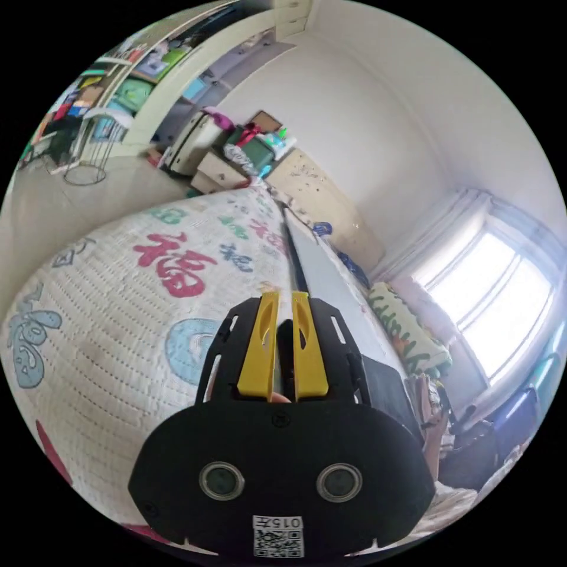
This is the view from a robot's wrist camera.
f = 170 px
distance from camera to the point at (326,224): 231 cm
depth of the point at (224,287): 29 cm
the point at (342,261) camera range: 226 cm
